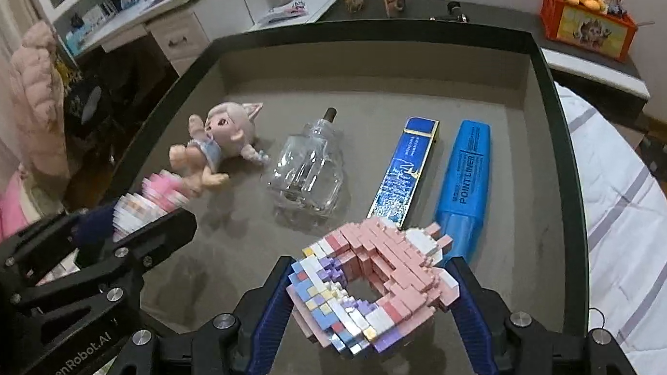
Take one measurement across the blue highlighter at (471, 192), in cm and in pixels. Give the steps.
Real size ~ 2.7 cm
Endpoints: (441, 187), (488, 195)
Size in the image = sqrt((488 - 441)**2 + (195 - 187)**2) = 48 px
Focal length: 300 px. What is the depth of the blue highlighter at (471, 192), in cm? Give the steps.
Distance from the camera = focal length * real size / size in the image = 300 * 2.7 / 48 = 16.9 cm
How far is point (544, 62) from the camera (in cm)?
14.9
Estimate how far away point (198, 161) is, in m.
0.170
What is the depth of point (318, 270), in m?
0.101
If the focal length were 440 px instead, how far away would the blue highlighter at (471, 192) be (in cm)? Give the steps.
Distance from the camera = focal length * real size / size in the image = 440 * 2.7 / 48 = 24.8 cm
